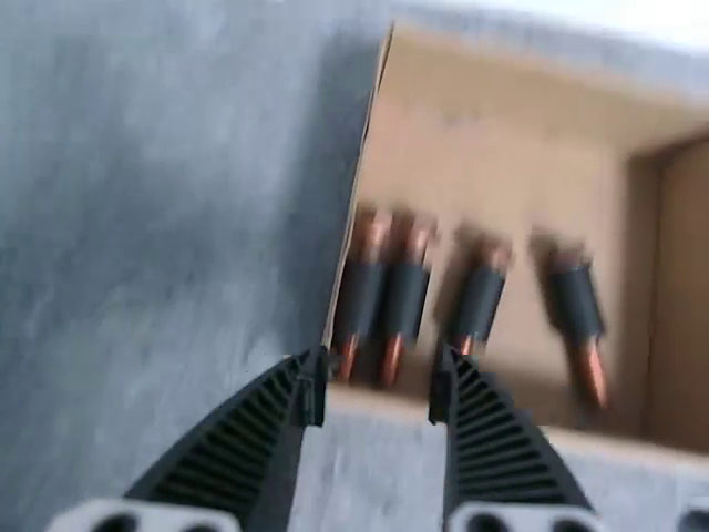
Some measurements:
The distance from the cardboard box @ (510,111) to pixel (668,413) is 6.0 inches.
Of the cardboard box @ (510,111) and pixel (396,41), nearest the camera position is pixel (396,41).
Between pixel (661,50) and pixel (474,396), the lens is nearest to pixel (474,396).
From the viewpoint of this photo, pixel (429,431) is 8.6 inches away.
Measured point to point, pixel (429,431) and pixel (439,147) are 5.3 inches apart.
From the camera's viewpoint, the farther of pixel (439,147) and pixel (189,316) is pixel (439,147).
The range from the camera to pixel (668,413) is 8.6 inches.
